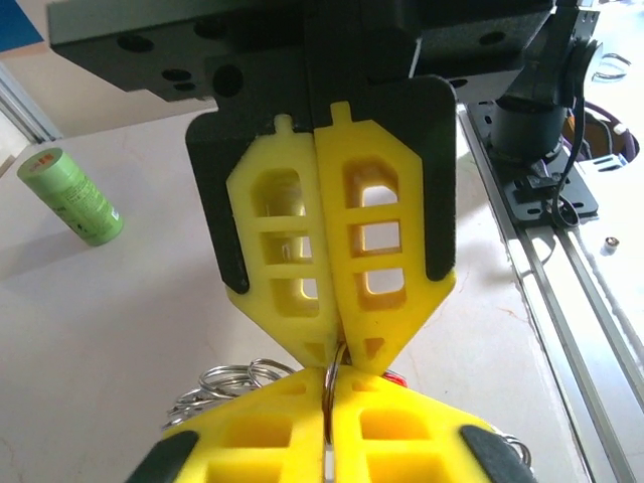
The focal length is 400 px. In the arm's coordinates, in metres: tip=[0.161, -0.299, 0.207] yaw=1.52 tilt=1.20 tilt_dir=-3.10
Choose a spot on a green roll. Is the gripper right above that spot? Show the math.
Green roll: pixel (52, 175)
Going straight down, the gripper lands: below the picture
Offset right in the picture ≈ -0.300 m
Offset up in the picture ≈ 0.274 m
Picture right, in the arm's axes = (cos(yaw), sin(yaw)) = (cos(1.52), sin(1.52)) = (0.051, 0.999)
Picture up, in the arm's axes = (-sin(yaw), cos(yaw)) = (-0.999, 0.051)
Move = offset right · picture right + offset up · picture up = -0.300 · (0.051, 0.999) + 0.274 · (-0.999, 0.051) = (-0.289, -0.286) m
New position = tip + move = (0.161, -0.299) + (-0.289, -0.286) = (-0.128, -0.585) m
Distance to move = √((-0.289)² + (-0.286)²) = 0.407 m
Lined up (within 0.02 m)? 0.407 ≥ 0.02, so no
